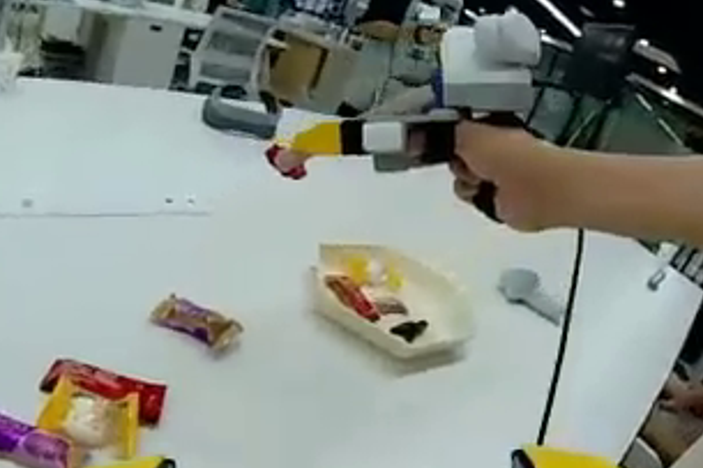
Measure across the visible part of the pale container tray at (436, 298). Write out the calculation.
True span ≈ 20.4 cm
Edge pixels: (319, 265), (467, 339)
Span in pixels = sqrt((467 - 319)^2 + (339 - 265)^2) = 165 px
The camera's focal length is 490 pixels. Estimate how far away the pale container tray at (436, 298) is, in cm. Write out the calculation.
Depth = focal length * true span / span in pixels = 490 * 20.4 / 165 = 60.6 cm
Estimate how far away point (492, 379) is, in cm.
52.9
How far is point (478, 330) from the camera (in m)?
0.619
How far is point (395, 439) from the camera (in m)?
0.397
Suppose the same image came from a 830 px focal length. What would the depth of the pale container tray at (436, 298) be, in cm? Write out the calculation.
Depth = focal length * true span / span in pixels = 830 * 20.4 / 165 = 102.6 cm
